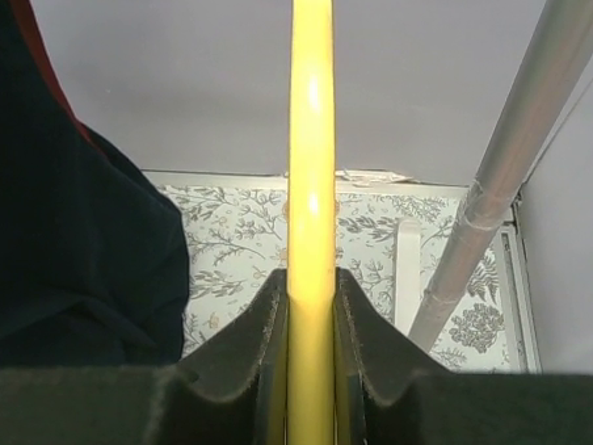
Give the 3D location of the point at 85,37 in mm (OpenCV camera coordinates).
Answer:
(-219, -193, 539)

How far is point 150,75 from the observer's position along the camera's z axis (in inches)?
22.80

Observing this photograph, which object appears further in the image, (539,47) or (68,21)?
(68,21)

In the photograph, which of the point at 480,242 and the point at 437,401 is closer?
the point at 437,401

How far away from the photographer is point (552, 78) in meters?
0.17

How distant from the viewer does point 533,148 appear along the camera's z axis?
0.651ft

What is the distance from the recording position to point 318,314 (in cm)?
11.5

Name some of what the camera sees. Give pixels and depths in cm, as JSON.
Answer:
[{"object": "yellow bar", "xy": [311, 194], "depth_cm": 12.3}]

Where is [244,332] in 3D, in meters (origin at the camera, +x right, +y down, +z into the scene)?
(-0.009, 0.020, 0.095)

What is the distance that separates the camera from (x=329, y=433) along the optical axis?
0.11 m

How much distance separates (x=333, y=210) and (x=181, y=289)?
19.67 inches

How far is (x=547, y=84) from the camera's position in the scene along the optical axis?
0.551ft

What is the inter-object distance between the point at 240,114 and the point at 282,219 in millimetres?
142

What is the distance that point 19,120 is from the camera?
34.8 cm

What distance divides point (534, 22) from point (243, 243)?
40.6 centimetres

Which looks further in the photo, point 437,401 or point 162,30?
point 162,30

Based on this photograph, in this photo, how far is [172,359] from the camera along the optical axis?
56.1 cm

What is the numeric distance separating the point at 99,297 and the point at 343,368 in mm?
443
